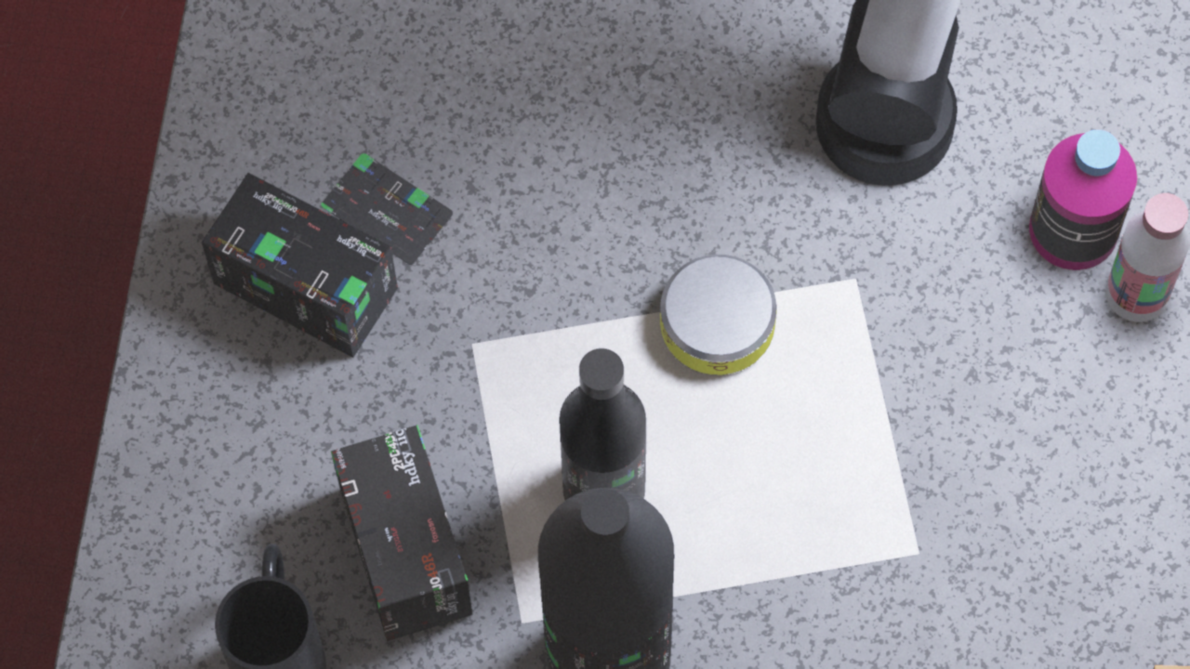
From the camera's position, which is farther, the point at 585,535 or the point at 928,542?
the point at 928,542

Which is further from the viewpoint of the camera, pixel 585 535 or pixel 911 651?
pixel 911 651

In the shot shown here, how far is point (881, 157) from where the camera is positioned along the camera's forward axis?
2392 mm

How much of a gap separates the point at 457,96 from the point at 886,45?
362mm

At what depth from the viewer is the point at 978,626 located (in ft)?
7.51

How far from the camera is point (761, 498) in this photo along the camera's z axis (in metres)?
2.33

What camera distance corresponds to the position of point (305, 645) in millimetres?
2180

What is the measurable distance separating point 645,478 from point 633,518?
276 millimetres

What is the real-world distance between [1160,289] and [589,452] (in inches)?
17.59

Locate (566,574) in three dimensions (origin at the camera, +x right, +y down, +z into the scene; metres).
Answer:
(-0.018, 0.152, 2.041)

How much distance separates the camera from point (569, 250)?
2.40 m

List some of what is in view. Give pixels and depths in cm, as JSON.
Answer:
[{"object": "mug", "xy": [269, 623], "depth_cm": 228.5}]

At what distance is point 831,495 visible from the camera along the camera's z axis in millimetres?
2327

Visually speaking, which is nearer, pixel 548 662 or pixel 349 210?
pixel 548 662

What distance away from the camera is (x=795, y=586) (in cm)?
230.1

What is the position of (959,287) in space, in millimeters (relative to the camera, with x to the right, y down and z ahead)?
(270, -35, 2389)

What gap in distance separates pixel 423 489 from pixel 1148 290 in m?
0.54

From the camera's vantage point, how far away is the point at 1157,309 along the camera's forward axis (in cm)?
236.3
